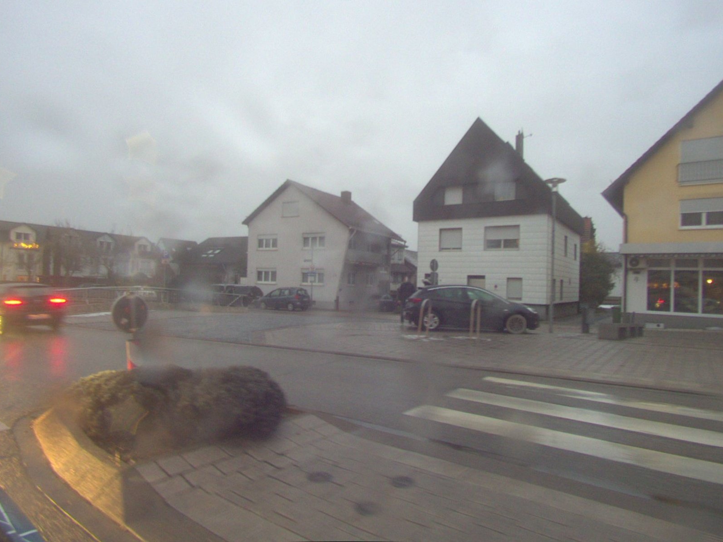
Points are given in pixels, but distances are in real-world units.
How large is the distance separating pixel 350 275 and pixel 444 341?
25527 millimetres

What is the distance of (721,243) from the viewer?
20.4 m

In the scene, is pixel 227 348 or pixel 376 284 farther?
pixel 376 284

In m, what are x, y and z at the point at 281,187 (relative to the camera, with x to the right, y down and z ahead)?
(-6.54, -6.64, 36.65)

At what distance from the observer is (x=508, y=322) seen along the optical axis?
14.0 metres

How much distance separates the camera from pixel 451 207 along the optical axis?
3032cm

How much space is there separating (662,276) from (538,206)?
7.40 meters

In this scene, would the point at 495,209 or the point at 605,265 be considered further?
the point at 605,265

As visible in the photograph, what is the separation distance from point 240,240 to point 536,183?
139ft

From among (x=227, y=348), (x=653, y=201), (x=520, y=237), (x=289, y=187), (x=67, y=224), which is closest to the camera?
(x=227, y=348)

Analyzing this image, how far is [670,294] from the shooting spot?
22519 mm

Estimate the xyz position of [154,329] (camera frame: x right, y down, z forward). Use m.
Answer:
(-2.36, 0.65, 5.07)

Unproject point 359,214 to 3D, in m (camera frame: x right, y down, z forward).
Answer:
(-0.20, -5.10, 41.93)

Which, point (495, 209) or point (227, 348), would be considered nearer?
point (227, 348)

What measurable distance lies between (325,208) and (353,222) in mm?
2673

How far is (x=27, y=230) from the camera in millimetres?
59240

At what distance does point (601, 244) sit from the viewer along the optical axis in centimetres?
4556

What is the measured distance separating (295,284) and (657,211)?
2437 cm

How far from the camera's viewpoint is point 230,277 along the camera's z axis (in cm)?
5394

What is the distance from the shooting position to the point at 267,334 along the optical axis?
12.6 meters

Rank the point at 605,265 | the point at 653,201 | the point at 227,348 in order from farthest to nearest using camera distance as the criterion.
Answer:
1. the point at 605,265
2. the point at 653,201
3. the point at 227,348

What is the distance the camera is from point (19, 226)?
194 feet

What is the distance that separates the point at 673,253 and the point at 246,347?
2064 cm
